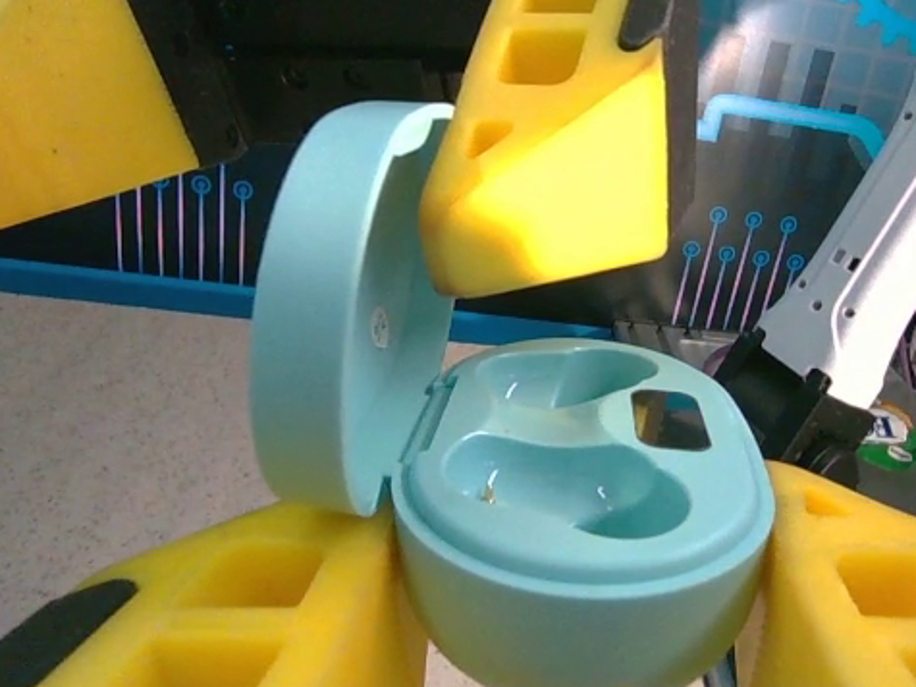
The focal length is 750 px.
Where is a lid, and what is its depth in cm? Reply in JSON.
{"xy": [351, 323], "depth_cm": 6.8}
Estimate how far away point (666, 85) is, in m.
0.097
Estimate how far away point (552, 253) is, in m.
0.095
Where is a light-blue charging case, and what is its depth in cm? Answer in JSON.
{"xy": [583, 560], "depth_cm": 6.7}
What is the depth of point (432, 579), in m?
0.072
